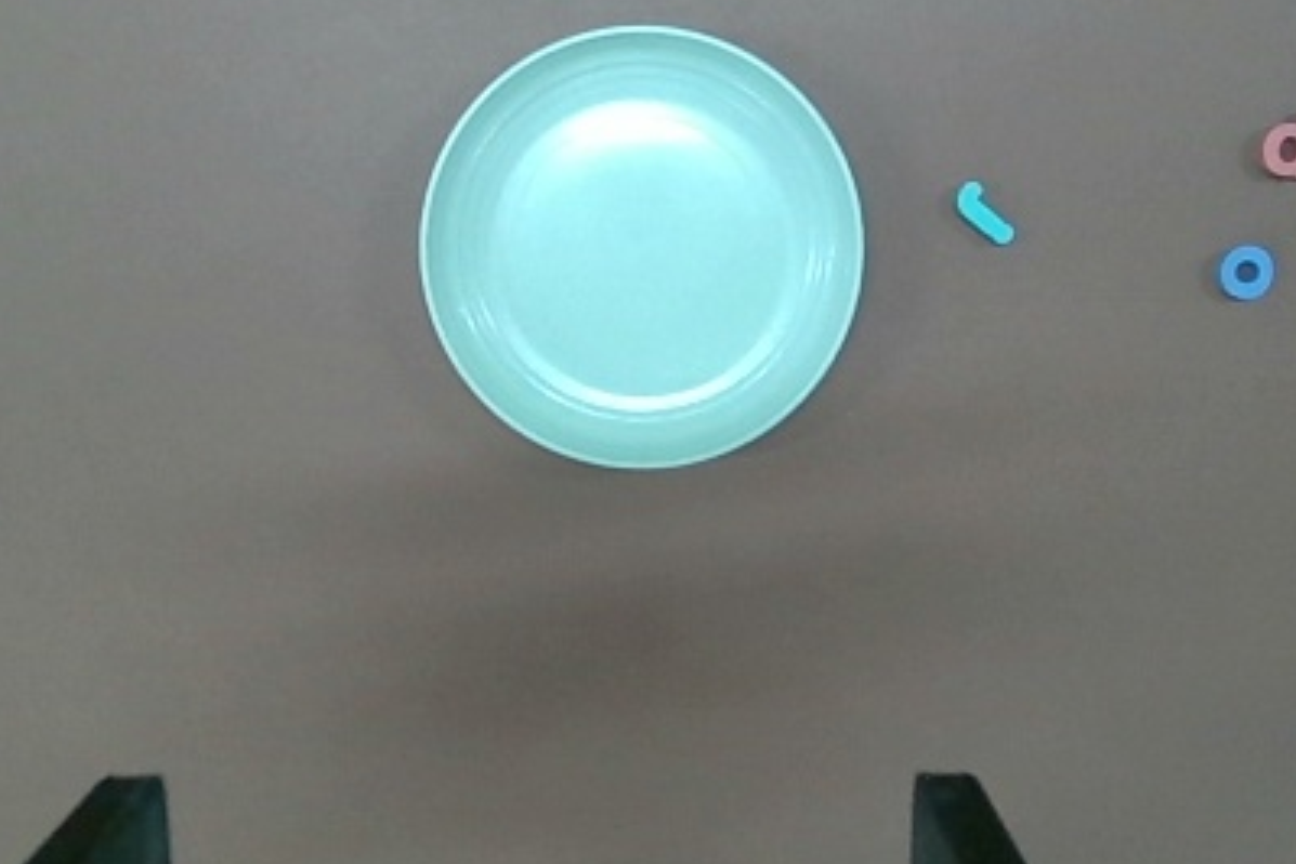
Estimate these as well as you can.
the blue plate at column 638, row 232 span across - 19.6 centimeters
